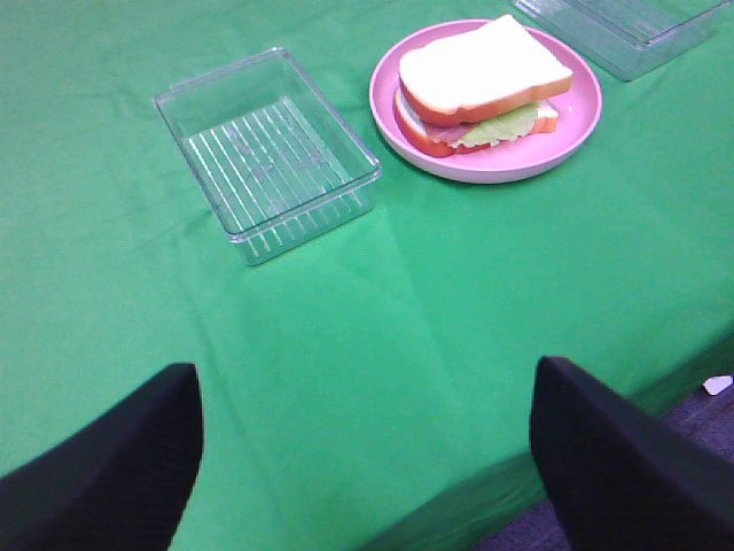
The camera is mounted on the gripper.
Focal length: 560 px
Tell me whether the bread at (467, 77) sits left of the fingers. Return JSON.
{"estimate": false}

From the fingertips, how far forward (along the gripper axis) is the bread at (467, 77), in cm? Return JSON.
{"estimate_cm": 41.6}

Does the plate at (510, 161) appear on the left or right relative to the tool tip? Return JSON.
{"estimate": "right"}

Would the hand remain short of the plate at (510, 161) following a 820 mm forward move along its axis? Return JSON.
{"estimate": false}

